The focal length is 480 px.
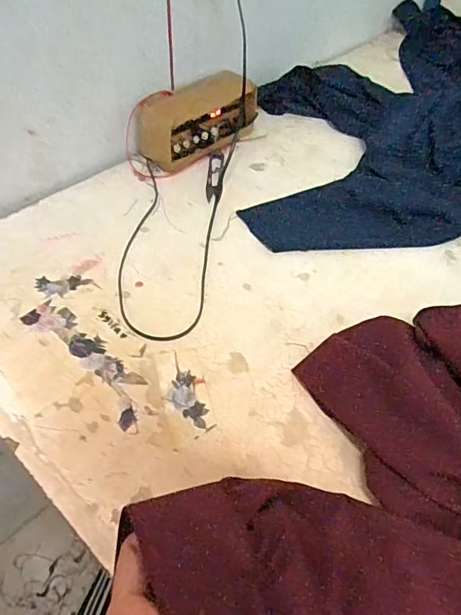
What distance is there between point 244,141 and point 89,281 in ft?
1.170

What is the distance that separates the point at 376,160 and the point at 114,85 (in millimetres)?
388

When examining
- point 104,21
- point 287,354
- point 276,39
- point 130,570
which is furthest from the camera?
point 276,39

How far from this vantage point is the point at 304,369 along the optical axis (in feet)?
1.577

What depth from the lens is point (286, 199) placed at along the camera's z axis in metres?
0.662

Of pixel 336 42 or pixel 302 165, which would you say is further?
pixel 336 42

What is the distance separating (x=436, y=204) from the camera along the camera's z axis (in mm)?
663

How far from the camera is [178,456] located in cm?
42.7

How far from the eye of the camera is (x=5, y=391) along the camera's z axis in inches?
18.47

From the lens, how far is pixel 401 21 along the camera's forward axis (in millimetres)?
1002

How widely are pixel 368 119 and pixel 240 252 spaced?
1.183 feet

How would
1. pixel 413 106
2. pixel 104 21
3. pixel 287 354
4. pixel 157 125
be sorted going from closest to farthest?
pixel 287 354, pixel 104 21, pixel 157 125, pixel 413 106

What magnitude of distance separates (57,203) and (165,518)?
0.507 metres

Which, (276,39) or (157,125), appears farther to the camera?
(276,39)

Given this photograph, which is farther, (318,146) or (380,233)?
(318,146)

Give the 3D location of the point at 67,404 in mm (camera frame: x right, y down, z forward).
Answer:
(-157, 93, 460)

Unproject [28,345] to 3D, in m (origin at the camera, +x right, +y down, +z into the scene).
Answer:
(-0.213, 0.040, 0.503)

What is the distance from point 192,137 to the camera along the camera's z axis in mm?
701

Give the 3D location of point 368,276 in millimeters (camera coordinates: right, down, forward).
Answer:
(167, -38, 578)

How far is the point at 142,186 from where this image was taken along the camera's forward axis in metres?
0.669

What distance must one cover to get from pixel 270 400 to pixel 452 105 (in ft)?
1.937

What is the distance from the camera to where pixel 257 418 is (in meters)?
0.456

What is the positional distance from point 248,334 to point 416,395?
18.2 cm
